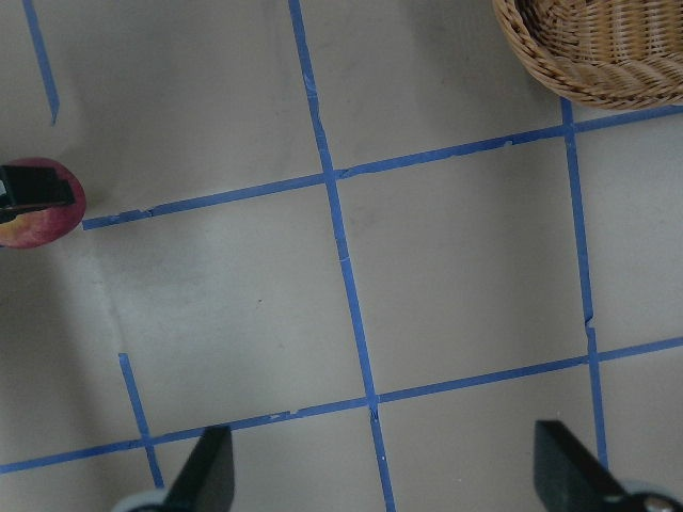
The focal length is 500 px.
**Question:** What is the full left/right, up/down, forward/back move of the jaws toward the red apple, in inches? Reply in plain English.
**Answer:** 10.8 in to the left, 2.0 in up and 10.4 in forward.

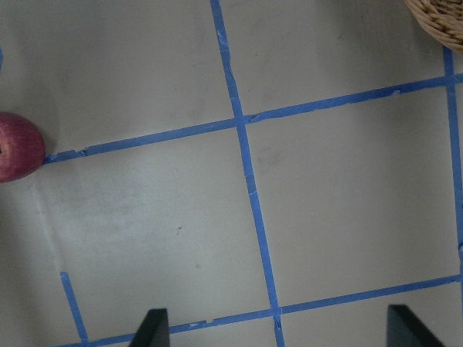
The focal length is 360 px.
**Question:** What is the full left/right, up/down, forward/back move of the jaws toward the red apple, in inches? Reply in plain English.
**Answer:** 9.5 in to the left, 3.1 in up and 8.2 in forward.

